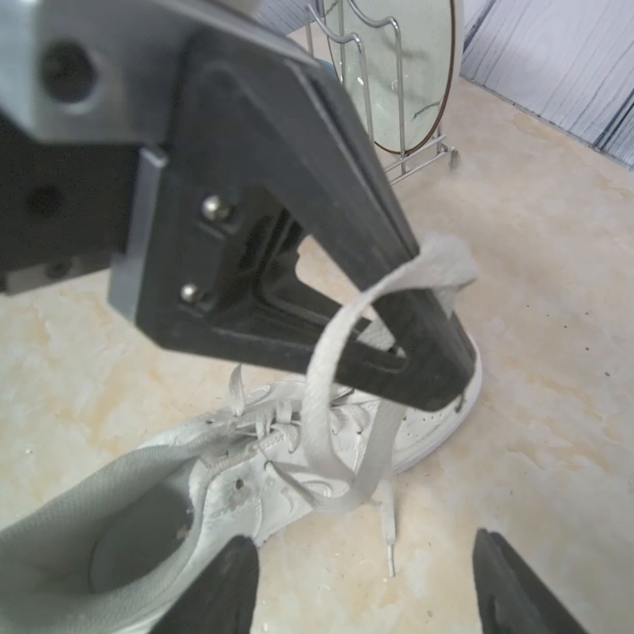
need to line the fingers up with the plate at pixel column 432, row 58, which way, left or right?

right

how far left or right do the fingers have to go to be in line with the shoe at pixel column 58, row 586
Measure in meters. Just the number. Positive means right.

-0.147

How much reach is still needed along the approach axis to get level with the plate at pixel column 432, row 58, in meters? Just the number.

0.266

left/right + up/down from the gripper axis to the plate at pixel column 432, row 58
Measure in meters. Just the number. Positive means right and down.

(0.047, -0.144)

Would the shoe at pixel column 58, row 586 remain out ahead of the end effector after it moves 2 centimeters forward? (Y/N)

Y

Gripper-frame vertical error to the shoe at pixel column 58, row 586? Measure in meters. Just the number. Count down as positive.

0.085

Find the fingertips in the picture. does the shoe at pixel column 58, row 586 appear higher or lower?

lower

